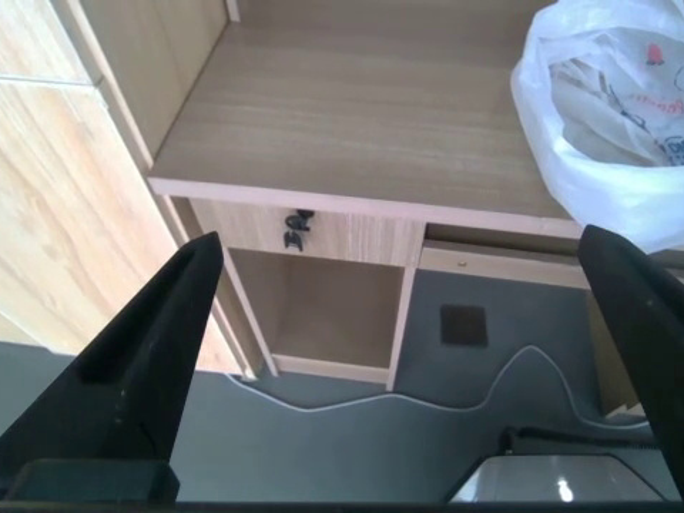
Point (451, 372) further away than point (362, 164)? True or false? True
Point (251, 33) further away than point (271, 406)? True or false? False
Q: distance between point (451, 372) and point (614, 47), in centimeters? About 73.7 cm
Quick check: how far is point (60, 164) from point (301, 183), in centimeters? About 26.4 cm
